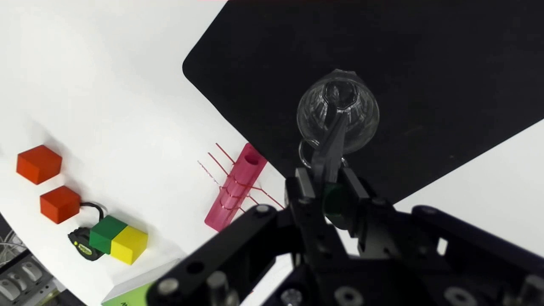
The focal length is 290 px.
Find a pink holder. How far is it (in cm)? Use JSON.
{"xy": [236, 187], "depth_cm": 47.2}
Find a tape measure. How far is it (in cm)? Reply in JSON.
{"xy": [84, 246], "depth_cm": 63.5}
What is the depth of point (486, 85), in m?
0.343
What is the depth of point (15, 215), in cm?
71.0
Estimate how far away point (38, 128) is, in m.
0.563
